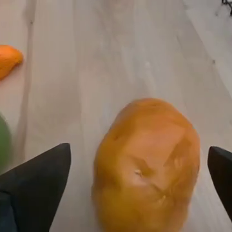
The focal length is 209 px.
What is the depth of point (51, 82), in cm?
19.9
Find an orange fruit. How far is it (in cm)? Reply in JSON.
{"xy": [147, 160], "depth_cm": 10.7}
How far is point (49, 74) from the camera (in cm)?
20.3
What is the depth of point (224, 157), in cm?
9.2
